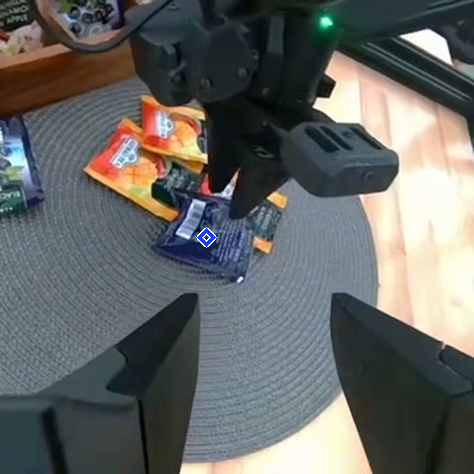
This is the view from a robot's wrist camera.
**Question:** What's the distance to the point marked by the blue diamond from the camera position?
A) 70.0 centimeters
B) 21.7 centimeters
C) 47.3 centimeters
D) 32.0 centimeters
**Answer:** D

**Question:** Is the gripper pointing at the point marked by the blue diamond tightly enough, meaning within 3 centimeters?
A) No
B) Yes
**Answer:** A

